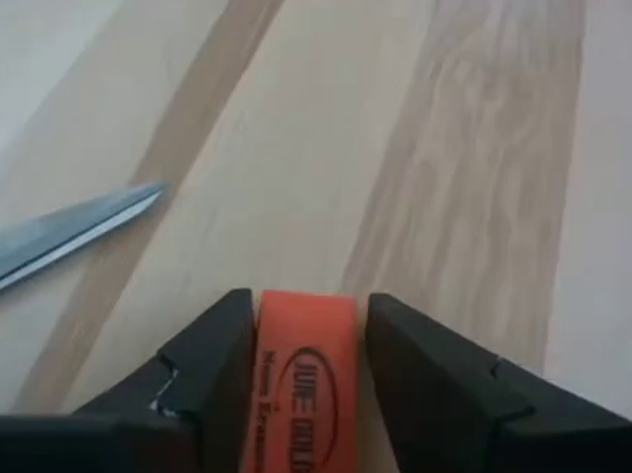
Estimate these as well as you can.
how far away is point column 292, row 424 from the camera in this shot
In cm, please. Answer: 7.8 centimetres.
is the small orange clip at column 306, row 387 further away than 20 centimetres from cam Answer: Nope.
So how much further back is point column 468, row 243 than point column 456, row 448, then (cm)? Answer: 2.7 centimetres.
